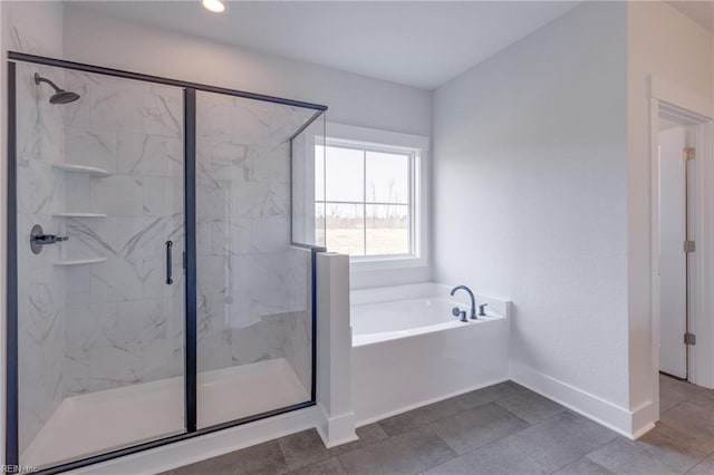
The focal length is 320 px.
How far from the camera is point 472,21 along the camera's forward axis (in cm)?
222

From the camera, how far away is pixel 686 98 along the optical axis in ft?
6.81

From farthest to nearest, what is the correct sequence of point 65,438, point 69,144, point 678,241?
point 678,241, point 69,144, point 65,438

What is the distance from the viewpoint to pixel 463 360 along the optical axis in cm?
234

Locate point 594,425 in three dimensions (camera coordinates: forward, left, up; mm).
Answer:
(1920, -1433, -1136)

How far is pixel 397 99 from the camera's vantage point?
3156mm

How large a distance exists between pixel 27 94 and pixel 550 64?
10.3ft

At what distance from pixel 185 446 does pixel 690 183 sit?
3799 millimetres

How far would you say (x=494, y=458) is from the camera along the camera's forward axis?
1.67 meters

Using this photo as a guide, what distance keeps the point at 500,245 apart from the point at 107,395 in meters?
3.08

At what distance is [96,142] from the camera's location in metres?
2.16

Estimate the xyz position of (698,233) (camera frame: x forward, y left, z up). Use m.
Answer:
(2.37, -2.55, 0.03)

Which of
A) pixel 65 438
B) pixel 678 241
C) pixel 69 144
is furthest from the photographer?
pixel 678 241

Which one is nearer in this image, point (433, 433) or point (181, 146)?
point (433, 433)

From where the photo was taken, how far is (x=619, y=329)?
1866 mm

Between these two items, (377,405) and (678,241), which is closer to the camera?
(377,405)

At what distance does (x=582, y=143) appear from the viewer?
2.04 meters

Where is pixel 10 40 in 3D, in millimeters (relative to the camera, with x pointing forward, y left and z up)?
(1519, 1656, 942)

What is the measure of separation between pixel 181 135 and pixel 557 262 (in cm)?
277

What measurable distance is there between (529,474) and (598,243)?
4.45 ft

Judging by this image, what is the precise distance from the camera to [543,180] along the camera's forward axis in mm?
2275

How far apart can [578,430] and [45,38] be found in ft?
12.8

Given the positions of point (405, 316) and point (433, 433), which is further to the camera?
point (405, 316)
